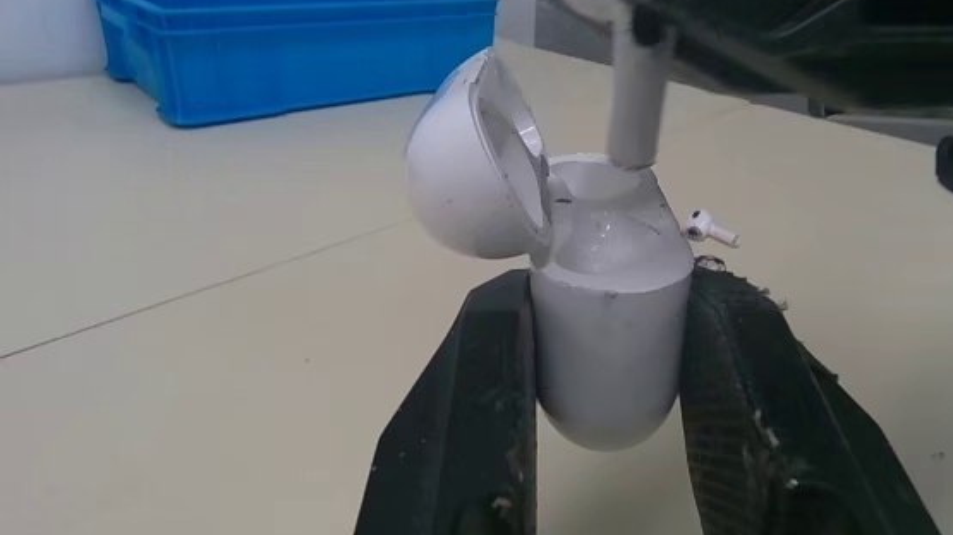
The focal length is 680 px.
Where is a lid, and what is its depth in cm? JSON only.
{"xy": [473, 160], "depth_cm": 7.3}
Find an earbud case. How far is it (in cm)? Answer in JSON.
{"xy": [601, 374], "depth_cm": 8.3}
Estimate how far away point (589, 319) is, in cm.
8.1
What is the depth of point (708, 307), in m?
0.081
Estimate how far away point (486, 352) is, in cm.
7.4
